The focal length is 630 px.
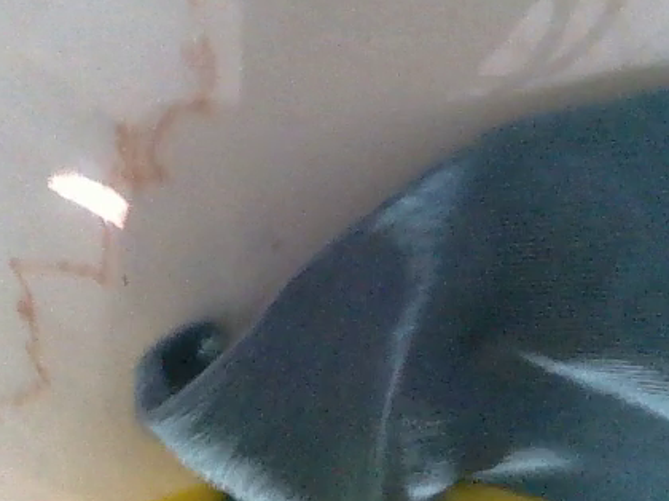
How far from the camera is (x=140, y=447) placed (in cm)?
8.6

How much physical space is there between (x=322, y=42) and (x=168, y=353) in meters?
0.042

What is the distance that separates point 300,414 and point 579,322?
36 mm

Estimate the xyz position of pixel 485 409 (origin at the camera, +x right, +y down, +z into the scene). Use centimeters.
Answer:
(2.0, 2.1, 8.2)

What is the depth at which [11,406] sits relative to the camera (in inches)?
3.26

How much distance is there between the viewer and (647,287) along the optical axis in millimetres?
74

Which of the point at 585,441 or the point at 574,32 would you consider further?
the point at 585,441

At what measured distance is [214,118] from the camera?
0.217 ft

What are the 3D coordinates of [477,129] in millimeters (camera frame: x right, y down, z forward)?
(15, -13, 66)

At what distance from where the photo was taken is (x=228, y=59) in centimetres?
6.4

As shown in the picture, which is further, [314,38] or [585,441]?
[585,441]

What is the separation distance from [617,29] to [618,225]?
21 millimetres

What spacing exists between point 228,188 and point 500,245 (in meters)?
0.031

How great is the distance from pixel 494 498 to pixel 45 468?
0.063 metres

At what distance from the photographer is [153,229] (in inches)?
2.81

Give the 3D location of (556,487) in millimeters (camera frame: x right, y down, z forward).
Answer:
(31, 34, 87)

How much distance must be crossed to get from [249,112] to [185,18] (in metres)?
0.011

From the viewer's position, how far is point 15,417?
0.084 metres

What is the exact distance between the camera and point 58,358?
8.0cm

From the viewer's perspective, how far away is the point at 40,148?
67 mm
